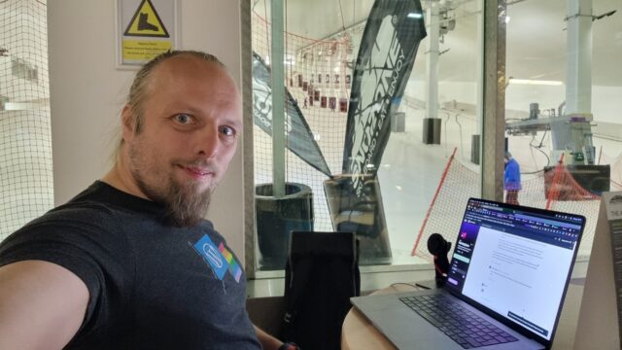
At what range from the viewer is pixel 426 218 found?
8.43 feet

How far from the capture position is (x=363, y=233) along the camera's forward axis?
92.4 inches

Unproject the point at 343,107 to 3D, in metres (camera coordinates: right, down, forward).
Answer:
(0.20, -0.42, 2.31)

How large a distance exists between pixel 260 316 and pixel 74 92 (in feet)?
4.30

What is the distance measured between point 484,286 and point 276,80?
59.1 inches

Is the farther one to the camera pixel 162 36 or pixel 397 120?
pixel 397 120

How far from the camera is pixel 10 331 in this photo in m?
0.46

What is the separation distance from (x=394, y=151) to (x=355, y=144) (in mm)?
291

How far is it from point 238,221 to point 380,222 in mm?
1031

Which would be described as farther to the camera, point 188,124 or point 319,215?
point 319,215

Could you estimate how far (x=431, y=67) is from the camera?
2.56 meters

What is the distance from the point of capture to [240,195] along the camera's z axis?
1.75 meters

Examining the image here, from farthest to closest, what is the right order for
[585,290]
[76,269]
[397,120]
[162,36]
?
[397,120]
[162,36]
[585,290]
[76,269]

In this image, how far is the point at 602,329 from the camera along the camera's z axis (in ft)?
2.30

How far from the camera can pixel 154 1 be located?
1604mm

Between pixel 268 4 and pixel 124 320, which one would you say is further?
pixel 268 4

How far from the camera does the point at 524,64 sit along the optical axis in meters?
2.83

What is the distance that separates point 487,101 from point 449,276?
143 centimetres

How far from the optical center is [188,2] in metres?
1.65

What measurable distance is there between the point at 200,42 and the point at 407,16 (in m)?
1.37

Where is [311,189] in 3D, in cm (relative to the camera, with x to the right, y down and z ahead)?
(0, 9, 225)

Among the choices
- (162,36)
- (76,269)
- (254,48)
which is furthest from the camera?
(254,48)

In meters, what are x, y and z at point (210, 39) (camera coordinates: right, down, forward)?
(-0.45, -0.61, 1.68)
